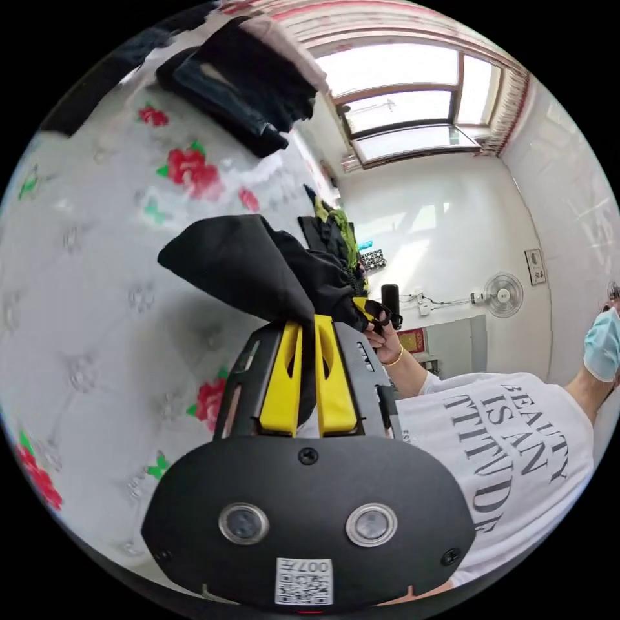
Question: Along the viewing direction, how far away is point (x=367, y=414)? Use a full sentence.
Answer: Measured from the camera, point (x=367, y=414) is 2.5 inches away.

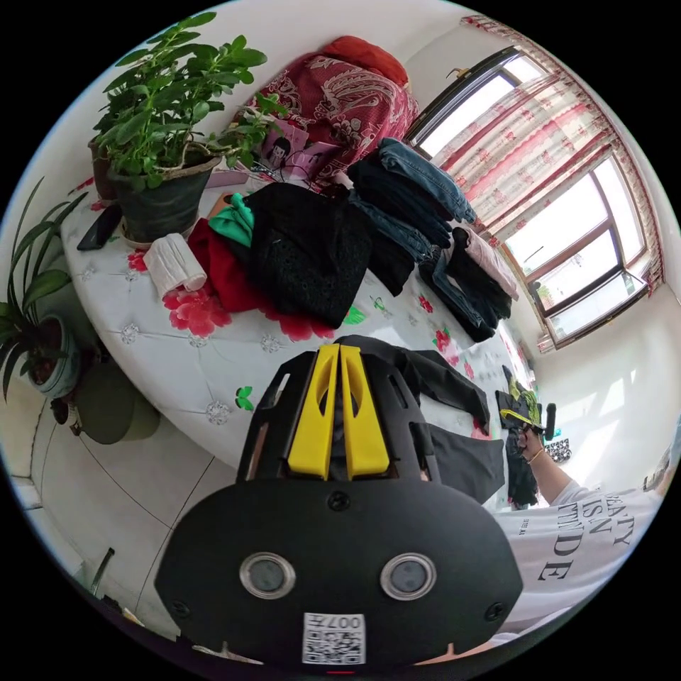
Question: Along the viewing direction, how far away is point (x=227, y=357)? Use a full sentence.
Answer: Measured from the camera, point (x=227, y=357) is 11.9 inches away.

